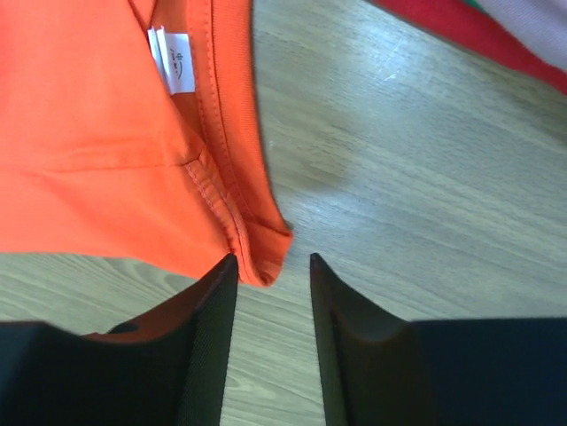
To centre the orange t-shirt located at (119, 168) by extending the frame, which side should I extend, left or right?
left
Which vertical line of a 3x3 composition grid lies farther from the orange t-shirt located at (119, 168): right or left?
right
